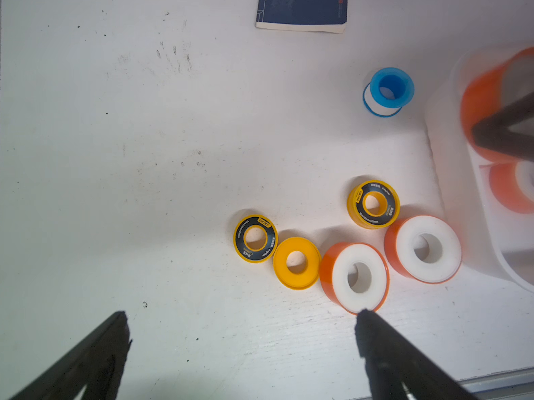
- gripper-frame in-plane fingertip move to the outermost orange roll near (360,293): 11.8 centimeters right; 11.1 centimeters down
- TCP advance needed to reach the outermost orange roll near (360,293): 11.0 centimeters
